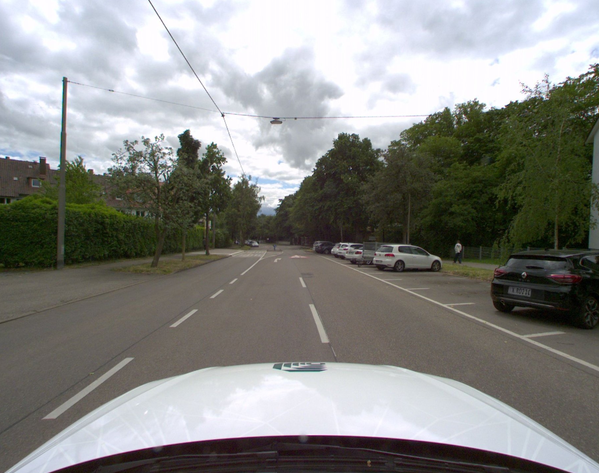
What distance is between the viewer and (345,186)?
3693 cm

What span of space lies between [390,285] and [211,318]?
272 inches

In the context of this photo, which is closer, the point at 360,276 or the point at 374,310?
the point at 374,310

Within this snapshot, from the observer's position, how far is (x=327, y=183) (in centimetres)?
3828

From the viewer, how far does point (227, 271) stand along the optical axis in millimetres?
16908

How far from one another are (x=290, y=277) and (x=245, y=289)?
146 inches

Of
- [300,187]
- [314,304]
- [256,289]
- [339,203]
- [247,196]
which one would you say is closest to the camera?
[314,304]

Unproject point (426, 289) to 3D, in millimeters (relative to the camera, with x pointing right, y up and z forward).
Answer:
(4207, -1723, 10677)

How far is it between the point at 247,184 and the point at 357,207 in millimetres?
22890

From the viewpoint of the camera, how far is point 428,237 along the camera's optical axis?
31.4 meters

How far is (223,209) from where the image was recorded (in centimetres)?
2949

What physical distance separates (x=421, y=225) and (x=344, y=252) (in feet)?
28.1

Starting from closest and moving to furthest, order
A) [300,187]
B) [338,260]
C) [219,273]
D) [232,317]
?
1. [232,317]
2. [219,273]
3. [338,260]
4. [300,187]

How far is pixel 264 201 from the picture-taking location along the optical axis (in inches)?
2953

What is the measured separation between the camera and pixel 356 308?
23.9ft

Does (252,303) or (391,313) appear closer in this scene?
(391,313)

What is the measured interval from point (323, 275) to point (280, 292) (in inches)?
200

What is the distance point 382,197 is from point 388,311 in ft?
69.9

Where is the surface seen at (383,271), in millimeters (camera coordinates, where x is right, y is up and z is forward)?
(4428, -1833, 16937)

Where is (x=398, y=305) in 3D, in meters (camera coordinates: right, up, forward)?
(2.40, -1.64, 7.74)

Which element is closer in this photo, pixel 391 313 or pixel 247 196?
pixel 391 313

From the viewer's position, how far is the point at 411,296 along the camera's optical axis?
9.15 meters

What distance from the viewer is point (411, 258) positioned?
1747 centimetres
